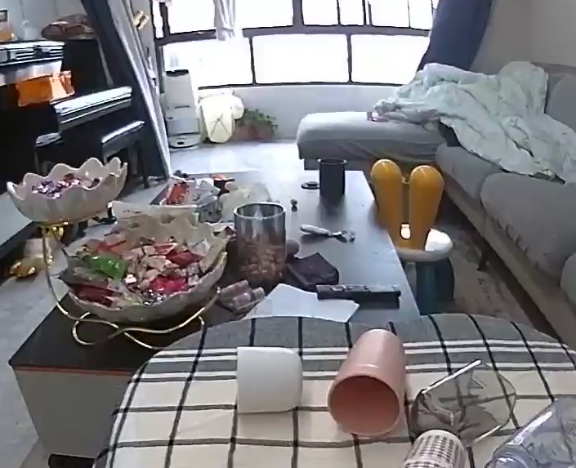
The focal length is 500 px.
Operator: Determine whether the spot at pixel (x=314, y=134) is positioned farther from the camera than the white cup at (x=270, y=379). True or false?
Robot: True
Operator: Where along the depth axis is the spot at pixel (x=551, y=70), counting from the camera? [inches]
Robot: 105.5 in
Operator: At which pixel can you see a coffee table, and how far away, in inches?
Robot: (x=65, y=346), 30.4 in
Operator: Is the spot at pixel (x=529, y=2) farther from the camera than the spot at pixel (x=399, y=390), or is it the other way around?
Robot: The spot at pixel (x=529, y=2)
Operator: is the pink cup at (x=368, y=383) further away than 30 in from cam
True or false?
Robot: False
